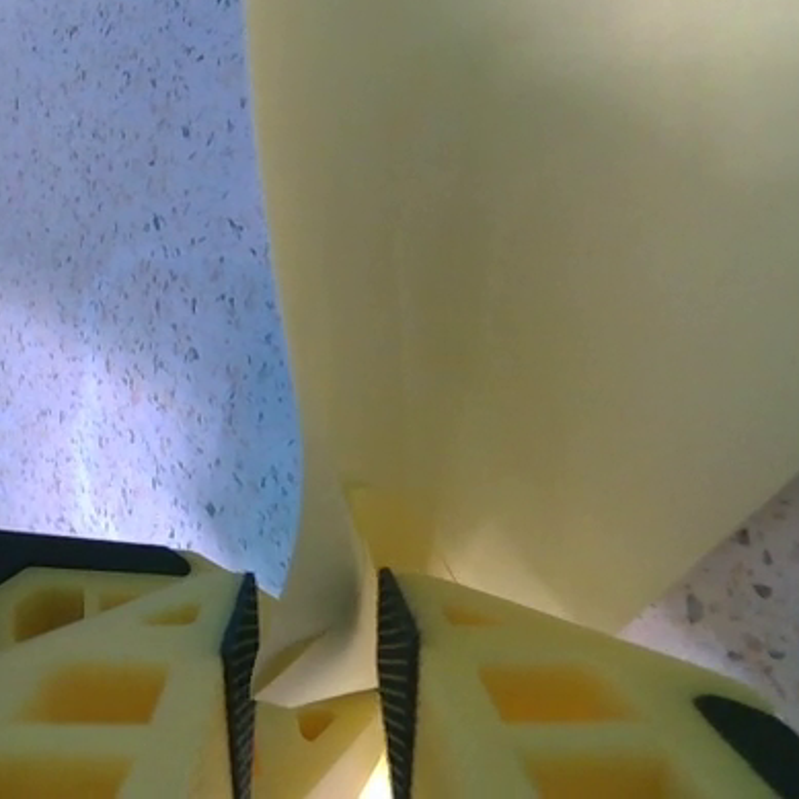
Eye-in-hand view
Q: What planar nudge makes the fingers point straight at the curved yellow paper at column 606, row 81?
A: 0.035 m to the right and 0.055 m up
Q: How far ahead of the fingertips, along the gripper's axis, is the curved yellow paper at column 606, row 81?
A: 0.031 m
